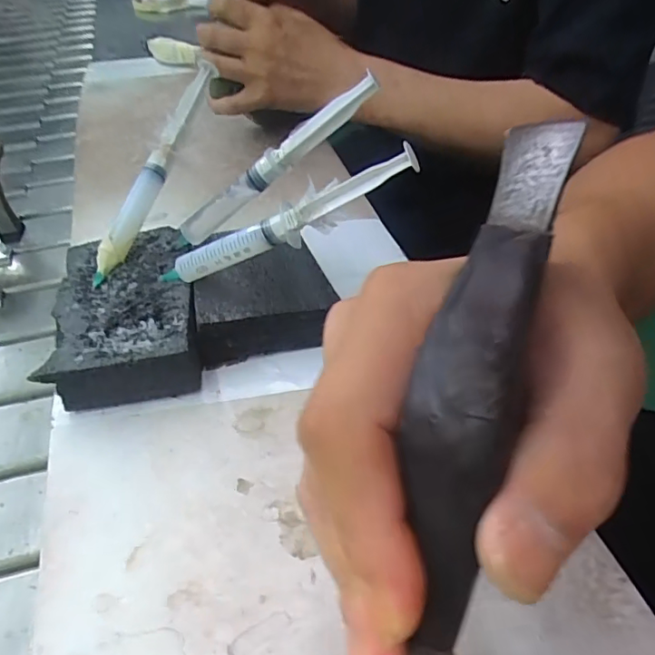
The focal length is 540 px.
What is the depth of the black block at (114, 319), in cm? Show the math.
Endpoints: (144, 231), (144, 401)
Actual size ~ 10.7 cm
Apparent size = 401 - 231 = 170 px
Distance = focal length * actual size / apparent size = 540 * 10.7 / 170 = 34.0 cm
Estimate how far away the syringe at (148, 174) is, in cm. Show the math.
Endpoints: (213, 66), (92, 287)
Actual size ~ 16.4 cm
Apparent size = sqrt((213 - 92)**2 + (287 - 66)**2) = 252 px
Distance = focal length * actual size / apparent size = 540 * 16.4 / 252 = 35.1 cm
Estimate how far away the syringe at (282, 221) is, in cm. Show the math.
Endpoints: (163, 281), (415, 154)
Actual size ~ 15.8 cm
Apparent size = sqrt((415 - 163)**2 + (281 - 154)**2) = 282 px
Distance = focal length * actual size / apparent size = 540 * 15.8 / 282 = 30.3 cm
